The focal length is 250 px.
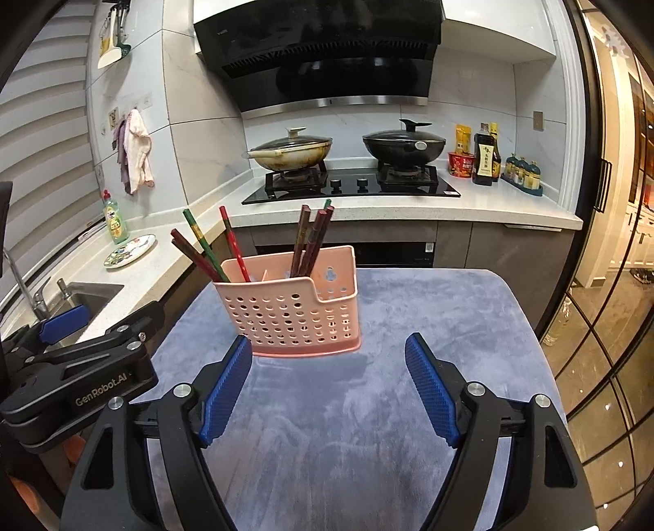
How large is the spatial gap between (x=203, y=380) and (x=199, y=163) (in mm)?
949

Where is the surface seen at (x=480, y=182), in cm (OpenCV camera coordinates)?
(62.7, -38.2, 86.4)

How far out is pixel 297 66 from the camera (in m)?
0.784

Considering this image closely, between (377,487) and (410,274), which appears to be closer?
(377,487)

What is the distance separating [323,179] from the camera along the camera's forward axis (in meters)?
0.970

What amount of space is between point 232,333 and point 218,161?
82.8cm

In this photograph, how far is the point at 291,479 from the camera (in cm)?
21.3

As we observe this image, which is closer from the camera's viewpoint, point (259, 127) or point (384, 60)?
point (384, 60)

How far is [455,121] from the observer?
0.960 meters

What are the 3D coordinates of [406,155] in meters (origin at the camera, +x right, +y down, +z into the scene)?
(0.264, -0.407, 0.766)

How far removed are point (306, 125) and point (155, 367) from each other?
117.2 cm

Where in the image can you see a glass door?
[604, 326]

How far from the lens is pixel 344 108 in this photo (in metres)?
1.016

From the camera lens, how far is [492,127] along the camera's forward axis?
2.601 ft

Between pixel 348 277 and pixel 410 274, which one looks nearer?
pixel 348 277

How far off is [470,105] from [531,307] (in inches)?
39.27

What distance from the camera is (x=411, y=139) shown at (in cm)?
71.0

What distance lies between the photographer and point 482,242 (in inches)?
28.02

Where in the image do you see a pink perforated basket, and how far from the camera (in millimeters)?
(294, 314), 320 millimeters
